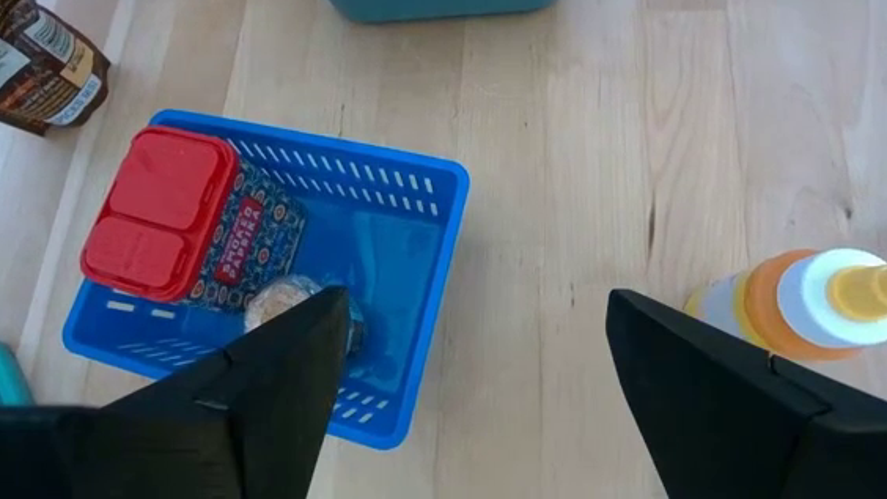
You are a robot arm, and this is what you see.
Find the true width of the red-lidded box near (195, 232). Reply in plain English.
My estimate is 3.4 inches.

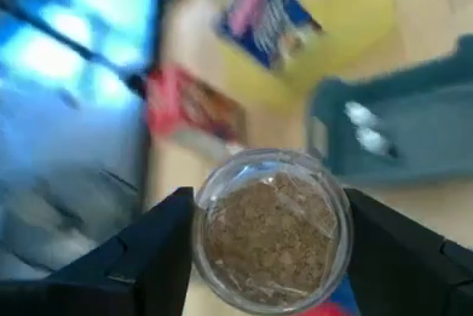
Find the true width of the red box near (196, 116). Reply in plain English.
My estimate is 3.0 inches.

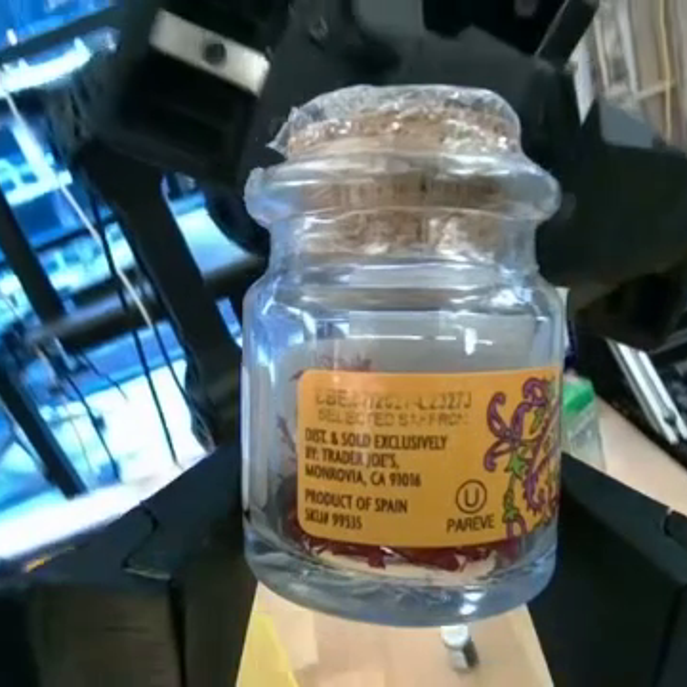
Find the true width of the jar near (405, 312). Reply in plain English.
My estimate is 1.5 inches.

